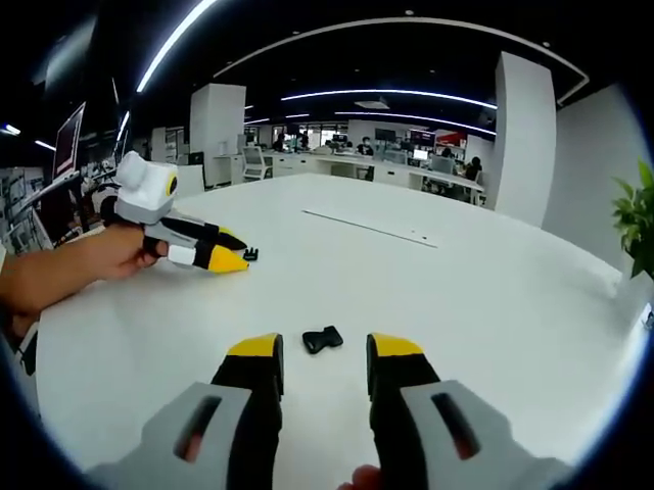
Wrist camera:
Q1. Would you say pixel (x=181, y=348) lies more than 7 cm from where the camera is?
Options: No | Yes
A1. Yes

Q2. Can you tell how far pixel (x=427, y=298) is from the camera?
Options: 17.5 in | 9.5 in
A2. 9.5 in

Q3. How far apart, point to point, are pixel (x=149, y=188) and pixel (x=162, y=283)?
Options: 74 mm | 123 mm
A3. 123 mm

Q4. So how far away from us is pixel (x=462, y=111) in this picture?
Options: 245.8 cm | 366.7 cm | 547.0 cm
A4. 366.7 cm

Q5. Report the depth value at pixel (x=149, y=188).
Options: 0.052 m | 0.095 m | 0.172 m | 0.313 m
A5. 0.172 m

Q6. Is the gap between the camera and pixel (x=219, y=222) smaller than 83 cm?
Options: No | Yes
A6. Yes

